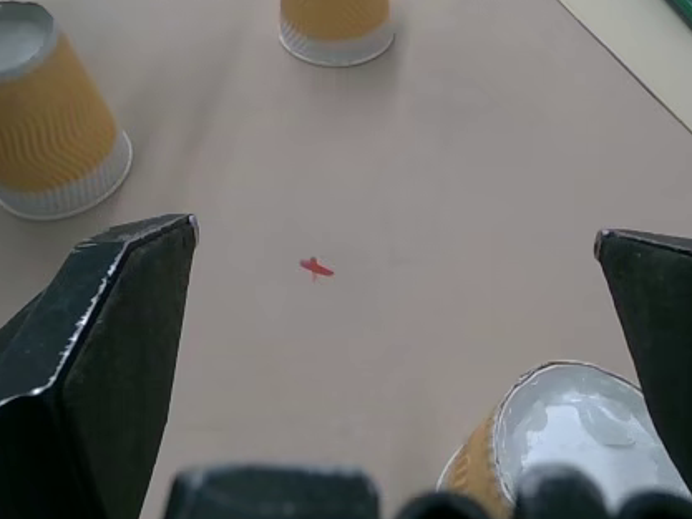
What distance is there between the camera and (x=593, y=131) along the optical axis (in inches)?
14.02

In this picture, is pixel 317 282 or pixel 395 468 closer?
pixel 395 468

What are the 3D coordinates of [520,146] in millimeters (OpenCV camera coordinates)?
(95, -61, 351)

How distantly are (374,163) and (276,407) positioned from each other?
0.461ft

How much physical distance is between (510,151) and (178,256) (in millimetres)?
287

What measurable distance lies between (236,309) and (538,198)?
0.521ft

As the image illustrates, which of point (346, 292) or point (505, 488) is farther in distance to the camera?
point (346, 292)

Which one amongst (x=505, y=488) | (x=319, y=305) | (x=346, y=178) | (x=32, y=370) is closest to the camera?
(x=32, y=370)

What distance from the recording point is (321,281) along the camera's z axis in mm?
305

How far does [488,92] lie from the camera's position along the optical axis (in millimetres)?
377

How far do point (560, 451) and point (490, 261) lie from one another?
0.140 meters

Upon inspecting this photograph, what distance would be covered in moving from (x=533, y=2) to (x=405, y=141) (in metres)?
0.161

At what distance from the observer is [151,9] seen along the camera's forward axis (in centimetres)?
42.9

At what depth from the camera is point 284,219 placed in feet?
1.068

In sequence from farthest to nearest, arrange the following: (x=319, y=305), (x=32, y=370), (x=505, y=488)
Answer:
(x=319, y=305)
(x=505, y=488)
(x=32, y=370)

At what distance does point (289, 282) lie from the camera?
30.5 centimetres

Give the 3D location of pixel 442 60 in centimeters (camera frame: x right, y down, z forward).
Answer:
(5.9, -12.2, 39.4)

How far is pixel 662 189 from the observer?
331 mm

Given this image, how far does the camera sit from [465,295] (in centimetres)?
29.8

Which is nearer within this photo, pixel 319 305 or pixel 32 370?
pixel 32 370

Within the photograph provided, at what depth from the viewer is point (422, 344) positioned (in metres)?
0.286

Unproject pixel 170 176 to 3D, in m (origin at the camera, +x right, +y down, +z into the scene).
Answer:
(-0.092, -0.044, 0.342)

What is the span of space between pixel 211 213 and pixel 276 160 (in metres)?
0.047
